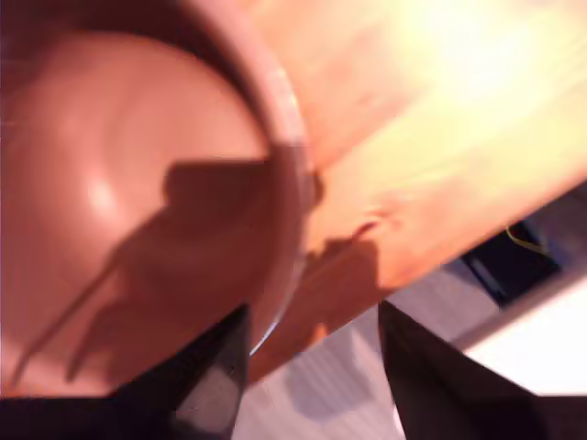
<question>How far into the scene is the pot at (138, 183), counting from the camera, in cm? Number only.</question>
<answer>24.9</answer>
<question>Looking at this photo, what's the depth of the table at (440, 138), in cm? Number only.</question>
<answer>22.7</answer>
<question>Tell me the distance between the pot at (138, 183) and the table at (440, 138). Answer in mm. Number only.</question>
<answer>176</answer>
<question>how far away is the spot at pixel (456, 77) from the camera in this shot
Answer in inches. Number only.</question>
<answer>8.5</answer>
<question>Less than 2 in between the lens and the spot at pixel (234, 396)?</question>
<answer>No.</answer>
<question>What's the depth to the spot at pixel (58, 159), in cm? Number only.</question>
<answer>24.3</answer>
